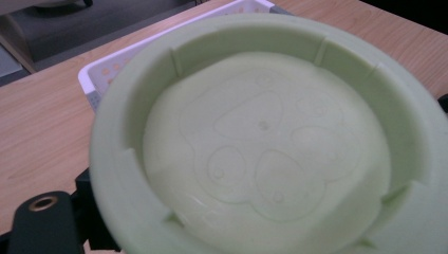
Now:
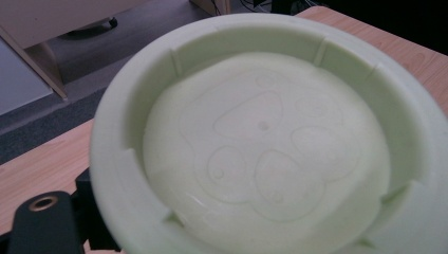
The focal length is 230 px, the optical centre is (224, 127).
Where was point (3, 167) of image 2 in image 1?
out of view
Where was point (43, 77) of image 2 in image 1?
[11, 52]
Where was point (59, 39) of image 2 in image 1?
[28, 16]
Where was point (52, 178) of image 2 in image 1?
[20, 109]
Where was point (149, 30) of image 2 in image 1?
[126, 10]
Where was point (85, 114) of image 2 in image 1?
hidden
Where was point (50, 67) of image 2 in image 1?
[18, 42]
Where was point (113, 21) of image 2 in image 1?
[88, 0]
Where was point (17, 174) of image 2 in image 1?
out of view
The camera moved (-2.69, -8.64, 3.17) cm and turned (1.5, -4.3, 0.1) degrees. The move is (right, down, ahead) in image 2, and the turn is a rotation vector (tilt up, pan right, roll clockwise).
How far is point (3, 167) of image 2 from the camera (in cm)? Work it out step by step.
Same point in image 1: out of view, so can't triangulate
Depth ~ 33.6 cm
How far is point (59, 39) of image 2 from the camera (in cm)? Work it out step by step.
Same point in image 1: (28, 16)
Lens distortion: small
With the camera's turn undone = (28, 16) rotated by (-1.5, 4.3, -0.1) degrees = (58, 30)
Disparity in y = 30 - 39 = -9 px, too small to triangulate
Depth ~ 177.3 cm
